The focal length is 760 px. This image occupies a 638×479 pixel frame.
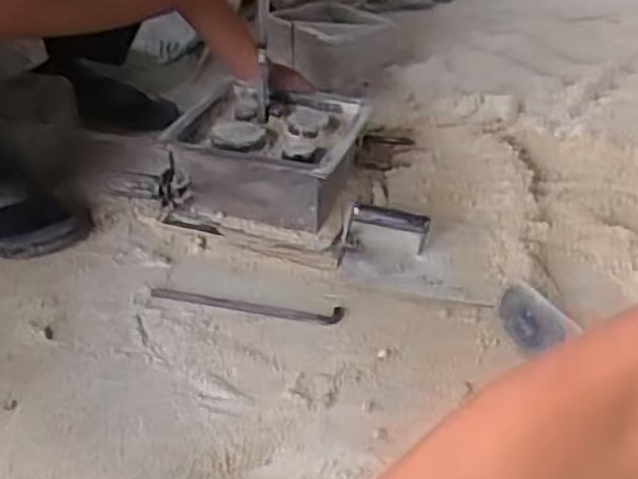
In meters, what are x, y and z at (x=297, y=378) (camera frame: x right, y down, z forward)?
(-0.023, 0.150, 0.820)

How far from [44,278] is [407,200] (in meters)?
0.499

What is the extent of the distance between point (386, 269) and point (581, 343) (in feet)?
2.079

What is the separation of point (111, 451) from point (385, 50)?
884 millimetres

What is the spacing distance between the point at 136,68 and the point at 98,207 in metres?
0.333

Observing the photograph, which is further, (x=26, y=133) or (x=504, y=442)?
(x=26, y=133)

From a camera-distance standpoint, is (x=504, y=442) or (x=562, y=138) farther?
(x=562, y=138)

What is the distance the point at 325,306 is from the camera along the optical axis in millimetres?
917

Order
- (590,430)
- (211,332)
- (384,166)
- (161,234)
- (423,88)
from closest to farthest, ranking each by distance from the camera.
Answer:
(590,430), (211,332), (161,234), (384,166), (423,88)

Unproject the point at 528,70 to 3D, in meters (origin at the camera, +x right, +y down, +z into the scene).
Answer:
(0.389, -0.313, 1.419)

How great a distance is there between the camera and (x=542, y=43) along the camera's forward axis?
61.17 inches

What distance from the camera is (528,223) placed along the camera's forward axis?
3.342 ft

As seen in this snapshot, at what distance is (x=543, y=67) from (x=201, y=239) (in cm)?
80.4

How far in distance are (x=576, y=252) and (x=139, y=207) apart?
59.0cm

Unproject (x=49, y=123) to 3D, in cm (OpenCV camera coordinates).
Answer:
(-38.6, -16.7, 109.6)

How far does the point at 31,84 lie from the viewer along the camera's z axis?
110.2cm

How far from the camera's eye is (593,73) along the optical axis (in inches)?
56.98

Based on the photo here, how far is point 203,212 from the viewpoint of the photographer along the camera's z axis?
3.263 ft

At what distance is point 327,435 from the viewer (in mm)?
763

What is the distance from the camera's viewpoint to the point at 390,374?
0.831 meters

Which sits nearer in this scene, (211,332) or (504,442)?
(504,442)

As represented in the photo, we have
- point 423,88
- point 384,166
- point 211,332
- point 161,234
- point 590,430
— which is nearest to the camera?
point 590,430

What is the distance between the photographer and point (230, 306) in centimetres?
90.5
